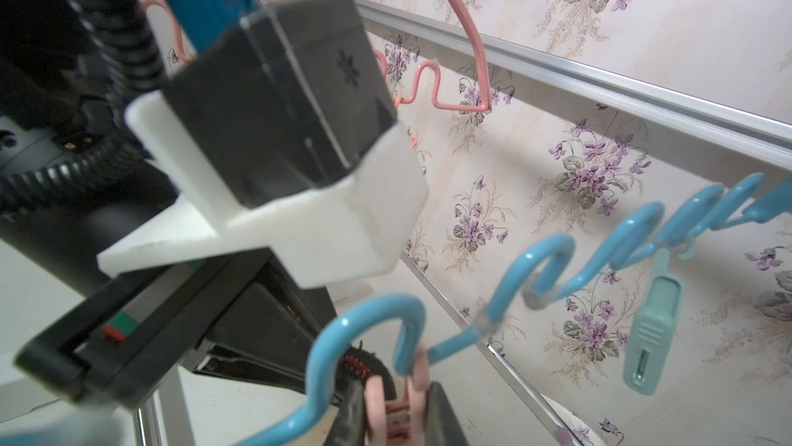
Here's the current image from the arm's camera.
The depth of the pink clip at column 396, row 417 is 87 millimeters.
